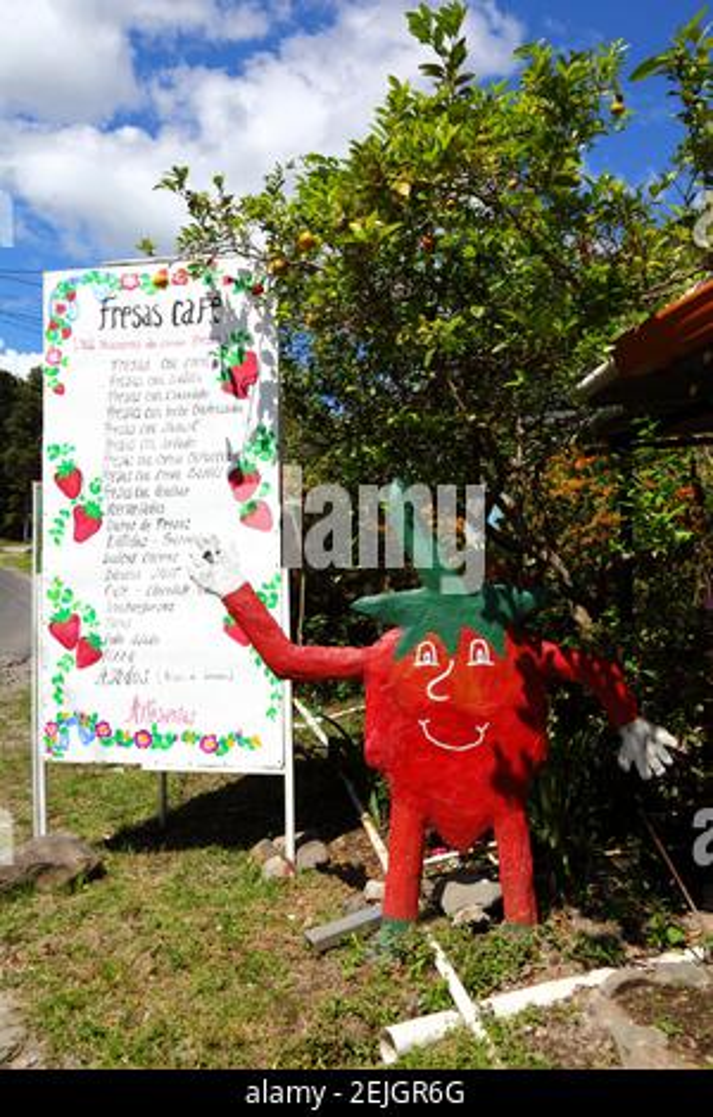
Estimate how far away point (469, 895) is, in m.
4.10
